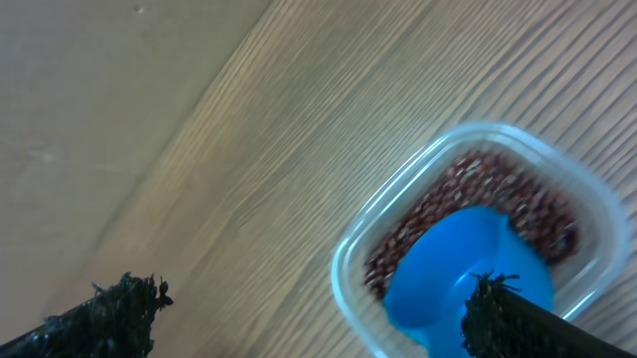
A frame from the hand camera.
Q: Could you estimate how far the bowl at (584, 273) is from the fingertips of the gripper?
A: 0.154 m
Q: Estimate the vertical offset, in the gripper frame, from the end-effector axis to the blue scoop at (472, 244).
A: down 0.039 m
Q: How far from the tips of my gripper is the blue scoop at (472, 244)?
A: 0.124 m
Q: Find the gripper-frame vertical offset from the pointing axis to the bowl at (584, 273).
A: down 0.042 m
